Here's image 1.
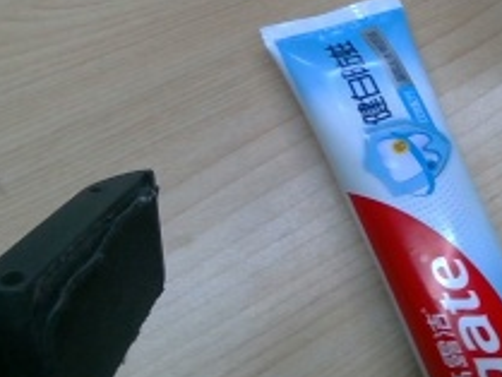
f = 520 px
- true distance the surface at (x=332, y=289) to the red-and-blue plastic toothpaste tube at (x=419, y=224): 0.04 m
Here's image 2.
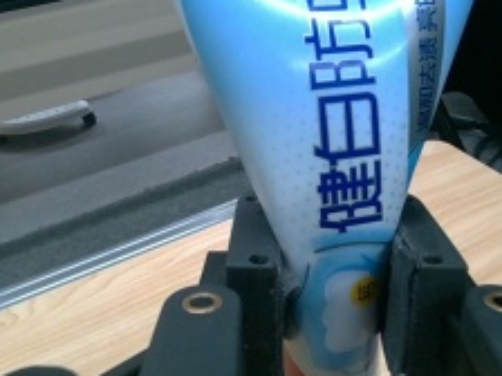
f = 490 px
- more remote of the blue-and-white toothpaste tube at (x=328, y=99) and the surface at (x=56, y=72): the surface at (x=56, y=72)
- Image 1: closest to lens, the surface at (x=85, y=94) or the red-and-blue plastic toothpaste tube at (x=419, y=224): the red-and-blue plastic toothpaste tube at (x=419, y=224)
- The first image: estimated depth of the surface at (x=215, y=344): 0.18 m
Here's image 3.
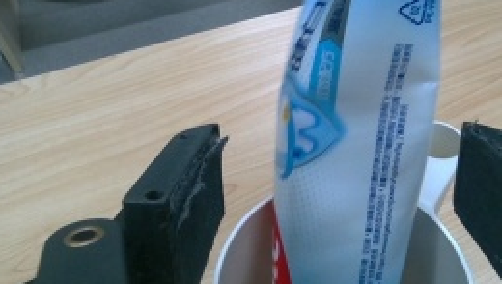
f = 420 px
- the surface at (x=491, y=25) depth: 0.38 m
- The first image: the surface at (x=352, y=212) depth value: 0.17 m
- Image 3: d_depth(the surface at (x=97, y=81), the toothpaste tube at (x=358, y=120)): 0.27 m
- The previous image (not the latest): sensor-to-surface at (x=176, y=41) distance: 1.51 m
